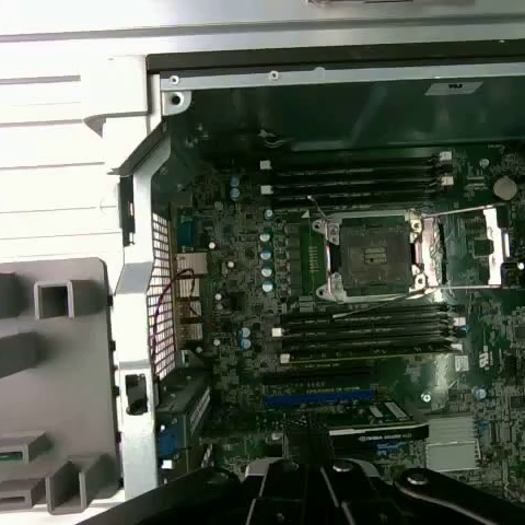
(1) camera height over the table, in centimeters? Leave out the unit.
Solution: 38.0
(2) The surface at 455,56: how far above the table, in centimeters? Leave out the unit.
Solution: 16.9
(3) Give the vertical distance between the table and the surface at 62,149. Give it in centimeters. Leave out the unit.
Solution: 0.0
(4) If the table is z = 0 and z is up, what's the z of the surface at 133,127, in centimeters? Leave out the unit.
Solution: 16.7
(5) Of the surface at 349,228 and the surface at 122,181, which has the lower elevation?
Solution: surface at 349,228
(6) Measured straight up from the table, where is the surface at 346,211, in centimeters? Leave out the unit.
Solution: 1.9
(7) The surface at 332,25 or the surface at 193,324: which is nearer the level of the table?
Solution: surface at 332,25
